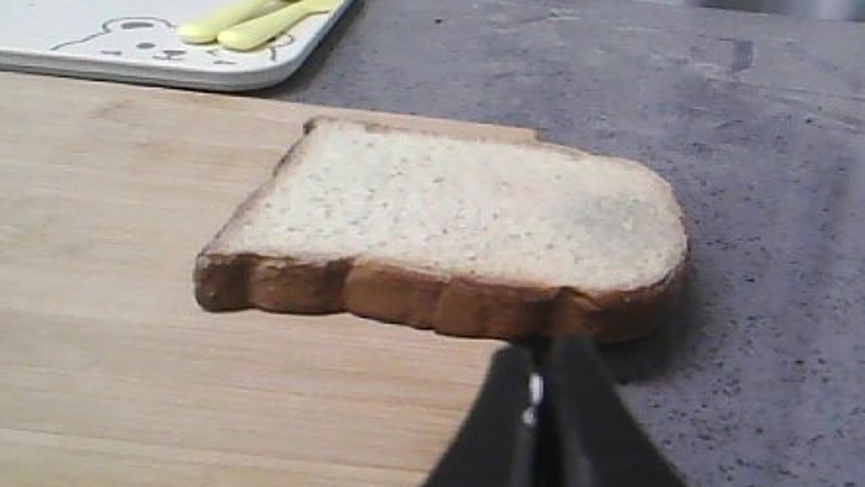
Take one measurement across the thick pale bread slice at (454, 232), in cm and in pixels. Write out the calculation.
Real size ≈ 13.5 cm
Edge pixels: (238, 210), (685, 257)
Size in the image = √((685 − 238)² + (257 − 210)²) = 449 px
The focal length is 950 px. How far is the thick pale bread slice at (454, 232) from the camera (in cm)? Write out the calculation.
Distance from the camera = focal length × real size / size in the image = 950 × 13.5 / 449 = 28.6 cm
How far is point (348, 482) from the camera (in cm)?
21.2
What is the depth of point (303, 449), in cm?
22.0
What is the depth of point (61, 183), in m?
0.329
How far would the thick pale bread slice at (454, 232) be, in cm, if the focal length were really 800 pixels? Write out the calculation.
Distance from the camera = focal length × real size / size in the image = 800 × 13.5 / 449 = 24.1 cm
